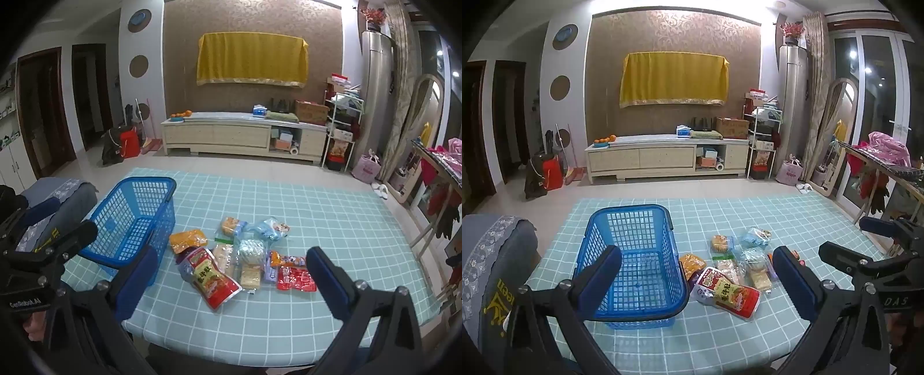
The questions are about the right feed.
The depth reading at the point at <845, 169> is 1.4 meters.
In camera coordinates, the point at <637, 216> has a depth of 0.4 meters.
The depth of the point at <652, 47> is 1.4 meters.
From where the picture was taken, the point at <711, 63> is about 1.5 meters away.
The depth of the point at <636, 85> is 1.5 meters.
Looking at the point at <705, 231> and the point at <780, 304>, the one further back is the point at <705, 231>.
